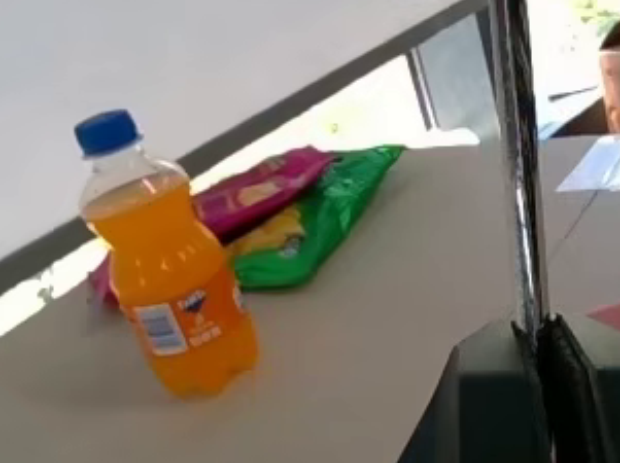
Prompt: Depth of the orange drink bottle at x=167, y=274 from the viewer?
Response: 44.7 centimetres

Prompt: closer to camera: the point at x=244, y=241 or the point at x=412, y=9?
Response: The point at x=244, y=241

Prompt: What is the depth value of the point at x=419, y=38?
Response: 126.1 centimetres

